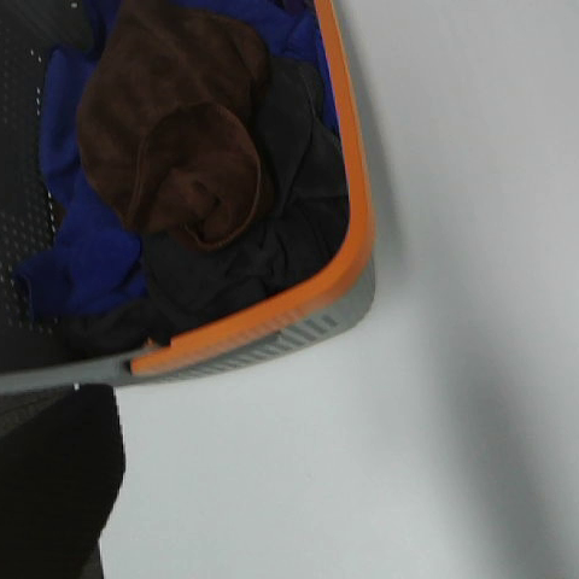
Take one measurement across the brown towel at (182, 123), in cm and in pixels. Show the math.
Real size ~ 13.3 cm
Edge pixels: (77, 127), (246, 122)
Size in pixels = sqrt((246 - 77)**2 + (127 - 122)**2) = 169 px
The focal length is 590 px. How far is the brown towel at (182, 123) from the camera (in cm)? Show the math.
Depth = focal length * real size / size in pixels = 590 * 13.3 / 169 = 46.4 cm
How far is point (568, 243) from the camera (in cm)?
47.9
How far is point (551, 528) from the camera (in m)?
0.426
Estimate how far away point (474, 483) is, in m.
0.442
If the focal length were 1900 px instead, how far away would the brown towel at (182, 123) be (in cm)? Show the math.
Depth = focal length * real size / size in pixels = 1900 * 13.3 / 169 = 149.5 cm
